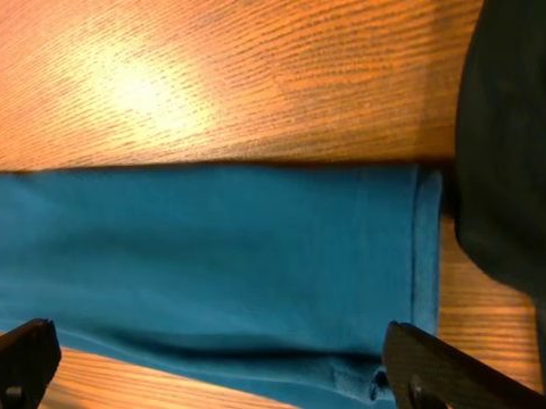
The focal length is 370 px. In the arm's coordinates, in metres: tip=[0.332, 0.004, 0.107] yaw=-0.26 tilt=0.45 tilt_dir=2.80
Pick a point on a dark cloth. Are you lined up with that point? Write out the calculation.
Dark cloth: at (523, 96)
Spot straight below the gripper: (317, 196)
Gap right in the picture ~ 0.068 m
Gap up in the picture ~ 0.056 m
Picture right, in the arm's axes = (cos(yaw), sin(yaw)) = (cos(-0.26), sin(-0.26)) = (0.966, -0.257)
Picture up, in the arm's axes = (-sin(yaw), cos(yaw)) = (0.257, 0.966)
Move = gap right * picture right + gap up * picture up = 0.068 * (0.966, -0.257) + 0.056 * (0.257, 0.966) = (0.080, 0.037) m
New position = tip + move = (0.332, 0.004) + (0.080, 0.037) = (0.412, 0.041) m
Distance to move = sqrt(0.080**2 + 0.037**2) = 0.088 m
Lined up (within 0.02 m)? 0.088 >= 0.02, so no
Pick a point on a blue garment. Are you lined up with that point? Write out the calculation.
Blue garment: at (228, 274)
Spot straight below the gripper: (317, 196)
Gap right in the picture ~ -0.048 m
Gap up in the picture ~ -0.059 m
Picture right, in the arm's axes = (cos(yaw), sin(yaw)) = (cos(-0.26), sin(-0.26)) = (0.966, -0.257)
Picture up, in the arm's axes = (-sin(yaw), cos(yaw)) = (0.257, 0.966)
Move = gap right * picture right + gap up * picture up = -0.048 * (0.966, -0.257) + (-0.059) * (0.257, 0.966) = (-0.062, -0.045) m
New position = tip + move = (0.332, 0.004) + (-0.062, -0.045) = (0.270, -0.041) m
Distance to move = sqrt((-0.062)**2 + (-0.045)**2) = 0.077 m
Lined up (within 0.02 m)? 0.077 >= 0.02, so no
